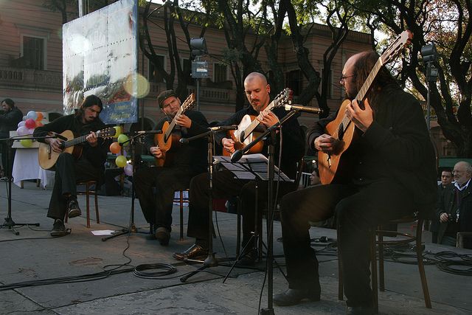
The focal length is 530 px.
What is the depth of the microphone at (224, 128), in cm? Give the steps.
Opposite edges: (209, 129), (237, 126)
True size parallel to the image plane ≈ 23.9 cm
Size in pixels = √((237 − 209)² + (129 − 126)²) = 28 px
Depth = focal length × true size ÷ size in pixels = 530 × 23.9 ÷ 28 = 452.4 cm
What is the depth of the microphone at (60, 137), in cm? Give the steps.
Opposite edges: (54, 135), (68, 139)
True size parallel to the image plane ≈ 16.4 cm
Size in pixels = √((68 − 54)² + (139 − 135)²) = 15 px
Depth = focal length × true size ÷ size in pixels = 530 × 16.4 ÷ 15 = 579.5 cm
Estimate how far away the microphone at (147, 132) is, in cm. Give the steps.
Opposite edges: (134, 132), (161, 131)
True size parallel to the image plane ≈ 29.5 cm
Size in pixels = √((161 − 134)² + (132 − 131)²) = 27 px
Depth = focal length × true size ÷ size in pixels = 530 × 29.5 ÷ 27 = 579.1 cm
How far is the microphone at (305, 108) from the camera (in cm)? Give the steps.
Opposite edges: (284, 106), (322, 110)
True size parallel to the image plane ≈ 24.9 cm
Size in pixels = √((322 − 284)² + (110 − 106)²) = 38 px
Depth = focal length × true size ÷ size in pixels = 530 × 24.9 ÷ 38 = 347.3 cm
